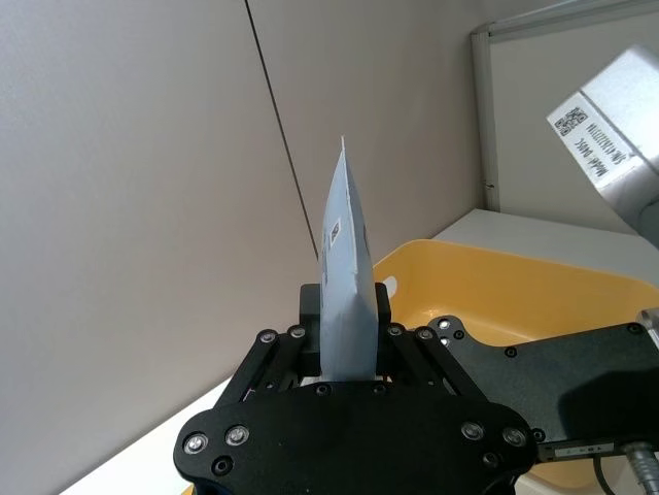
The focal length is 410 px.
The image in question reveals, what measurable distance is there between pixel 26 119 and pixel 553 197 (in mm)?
772

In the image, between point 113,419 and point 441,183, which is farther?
point 441,183

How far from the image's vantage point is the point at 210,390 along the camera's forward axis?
554 millimetres

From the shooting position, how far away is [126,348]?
17.69 inches

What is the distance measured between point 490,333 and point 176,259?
0.394m

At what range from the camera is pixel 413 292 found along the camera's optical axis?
0.568 metres

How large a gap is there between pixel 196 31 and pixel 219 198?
0.176 m

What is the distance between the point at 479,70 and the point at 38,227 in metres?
0.709

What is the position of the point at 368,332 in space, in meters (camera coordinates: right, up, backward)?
(0.013, -0.028, -0.135)

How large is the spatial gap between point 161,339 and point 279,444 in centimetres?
41.5

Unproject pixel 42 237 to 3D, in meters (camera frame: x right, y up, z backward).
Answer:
(-0.260, 0.010, -0.366)

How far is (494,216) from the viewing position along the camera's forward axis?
0.817m

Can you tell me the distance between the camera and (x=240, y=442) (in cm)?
11.0

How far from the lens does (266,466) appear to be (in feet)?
0.338

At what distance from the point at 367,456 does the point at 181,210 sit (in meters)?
0.398

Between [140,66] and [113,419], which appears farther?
[113,419]

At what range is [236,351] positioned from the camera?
565 millimetres

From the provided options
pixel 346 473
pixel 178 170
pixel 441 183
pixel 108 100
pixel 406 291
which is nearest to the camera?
pixel 346 473

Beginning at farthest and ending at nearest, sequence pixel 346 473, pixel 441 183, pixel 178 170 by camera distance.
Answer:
pixel 441 183, pixel 178 170, pixel 346 473

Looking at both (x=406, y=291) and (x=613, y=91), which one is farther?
(x=406, y=291)

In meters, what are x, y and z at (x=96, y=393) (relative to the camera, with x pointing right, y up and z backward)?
(-0.255, -0.159, -0.441)

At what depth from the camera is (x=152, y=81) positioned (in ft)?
1.307

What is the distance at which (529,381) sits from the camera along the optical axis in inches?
6.29
